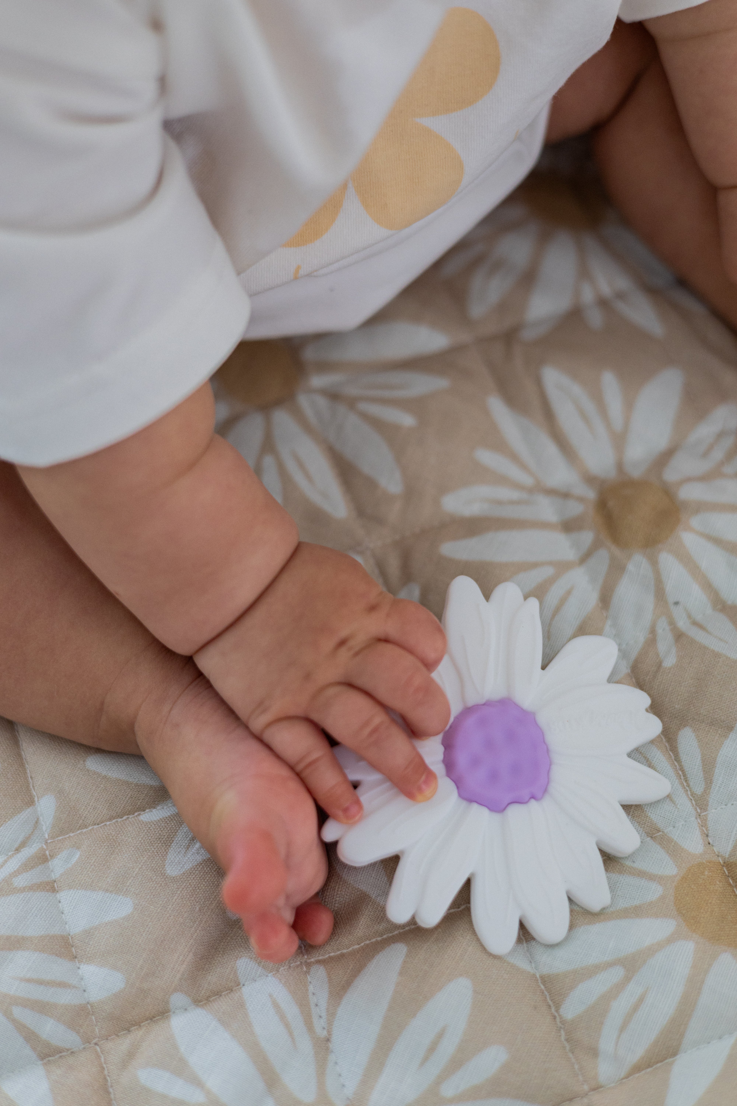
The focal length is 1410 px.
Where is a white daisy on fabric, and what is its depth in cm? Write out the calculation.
Location: (512, 779)
Endpoints: (475, 928), (535, 599)
Apparent size = √((535 - 475)² + (928 - 599)²) = 334 px
Real size ≈ 10.5 cm
Depth = focal length × real size / apparent size = 1410 × 10.5 / 334 = 44.3 cm
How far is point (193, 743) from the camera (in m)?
0.452
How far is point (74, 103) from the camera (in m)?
0.383
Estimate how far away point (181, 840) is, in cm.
45.4
